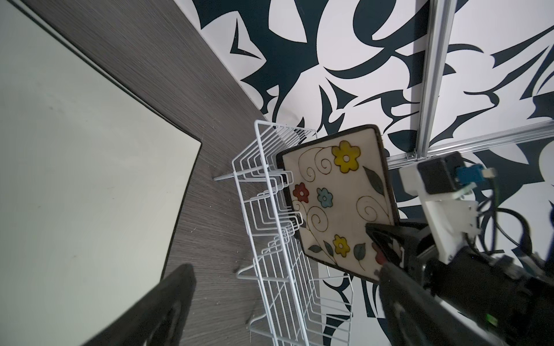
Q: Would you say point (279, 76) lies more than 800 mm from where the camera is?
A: Nope.
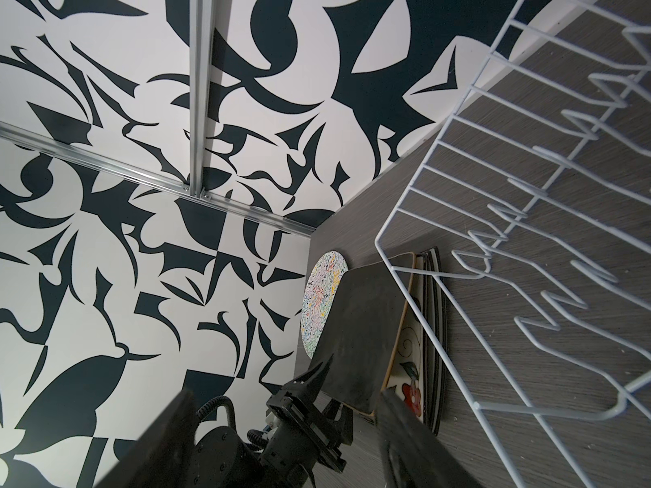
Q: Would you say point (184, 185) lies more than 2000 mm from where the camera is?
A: Nope.
